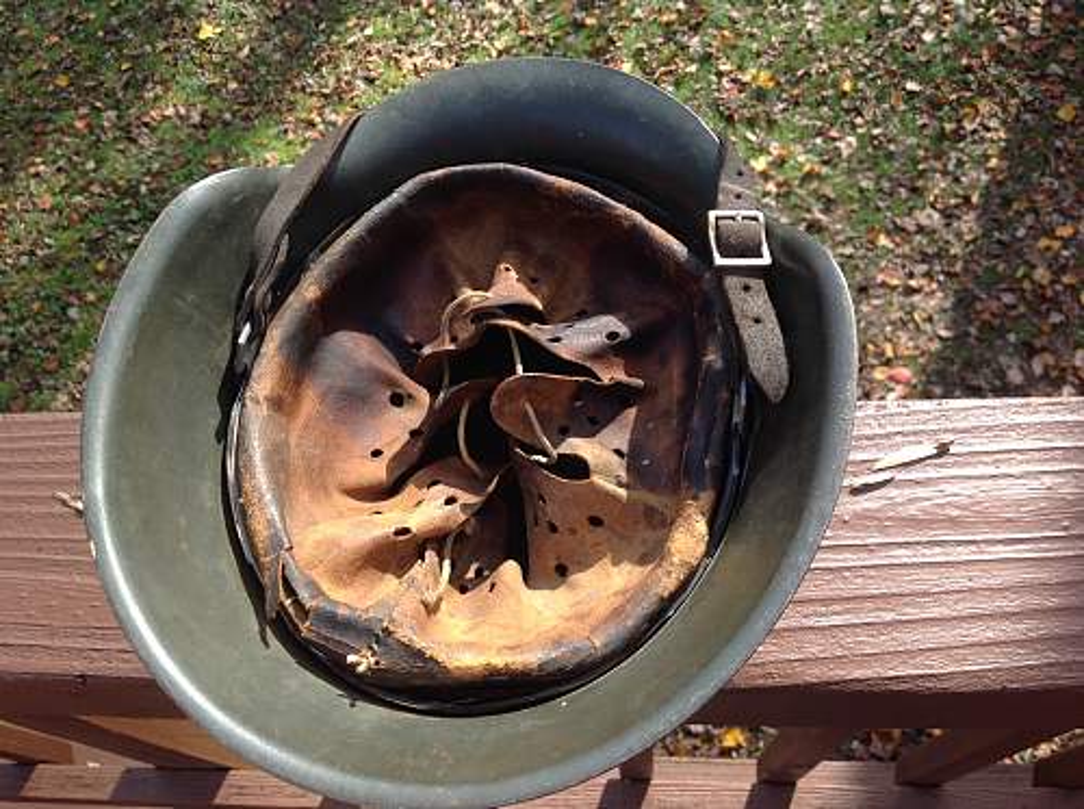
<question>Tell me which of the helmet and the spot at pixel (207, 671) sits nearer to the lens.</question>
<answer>the spot at pixel (207, 671)</answer>
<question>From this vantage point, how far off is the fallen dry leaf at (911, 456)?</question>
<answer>~56.4 cm</answer>
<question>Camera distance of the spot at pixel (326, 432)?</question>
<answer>~56.1 cm</answer>
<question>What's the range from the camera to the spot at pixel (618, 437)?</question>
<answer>~55.5 cm</answer>
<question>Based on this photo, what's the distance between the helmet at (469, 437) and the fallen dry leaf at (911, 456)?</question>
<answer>~15.5 cm</answer>
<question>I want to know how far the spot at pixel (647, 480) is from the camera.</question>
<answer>~54.4 cm</answer>
